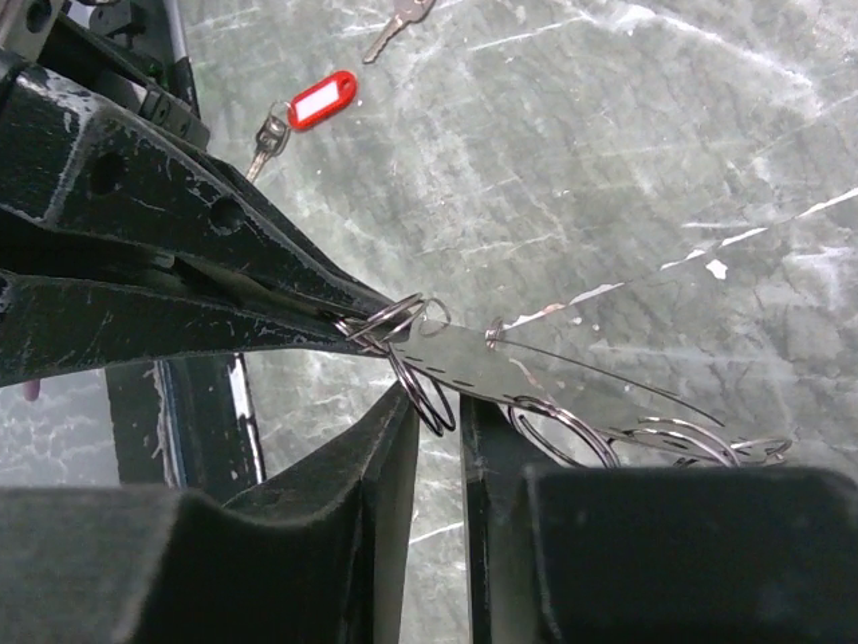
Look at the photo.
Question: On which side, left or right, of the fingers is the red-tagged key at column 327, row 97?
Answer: Left.

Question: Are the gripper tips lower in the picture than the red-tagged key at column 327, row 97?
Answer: Yes.

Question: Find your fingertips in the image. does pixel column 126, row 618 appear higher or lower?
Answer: Lower.

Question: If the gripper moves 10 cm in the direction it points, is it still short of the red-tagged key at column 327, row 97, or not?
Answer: Yes.

